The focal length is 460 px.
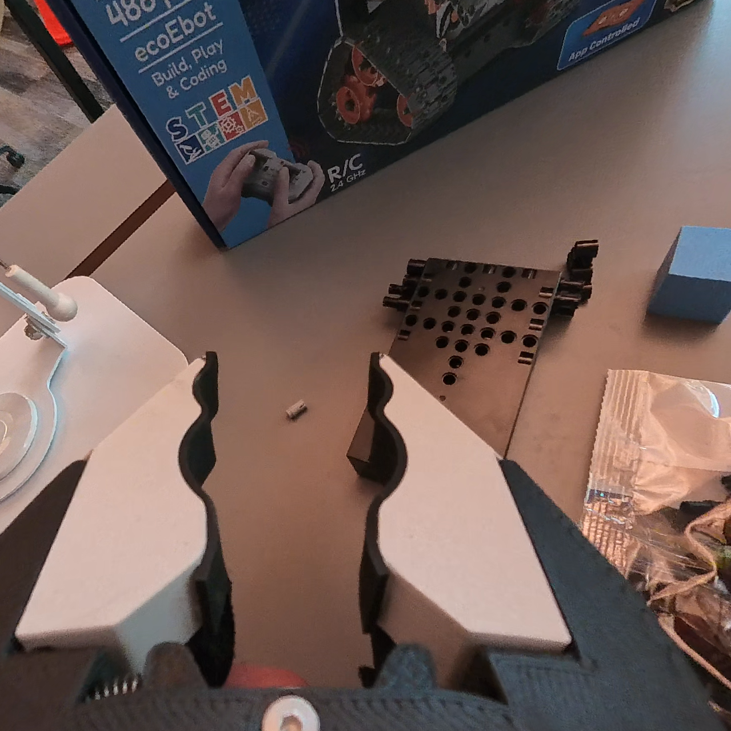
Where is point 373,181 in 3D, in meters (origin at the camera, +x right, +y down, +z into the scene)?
(0.000, -0.110, 0.301)

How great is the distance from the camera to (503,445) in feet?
0.581

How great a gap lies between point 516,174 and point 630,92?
7.5cm

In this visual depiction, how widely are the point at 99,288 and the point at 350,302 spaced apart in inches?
7.19

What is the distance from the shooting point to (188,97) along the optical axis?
216mm

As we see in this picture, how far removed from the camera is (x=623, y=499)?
17.7 centimetres

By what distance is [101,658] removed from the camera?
0.170ft

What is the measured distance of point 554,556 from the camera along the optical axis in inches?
2.97

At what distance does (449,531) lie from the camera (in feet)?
0.254

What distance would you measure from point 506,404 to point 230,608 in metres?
0.141

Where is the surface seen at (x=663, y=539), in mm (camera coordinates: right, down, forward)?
(97, 60, 167)

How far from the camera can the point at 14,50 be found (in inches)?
106.22

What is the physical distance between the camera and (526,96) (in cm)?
31.0

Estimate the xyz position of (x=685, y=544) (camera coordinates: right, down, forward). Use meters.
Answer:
(0.102, 0.061, 0.165)

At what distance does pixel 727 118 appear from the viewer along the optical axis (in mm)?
269
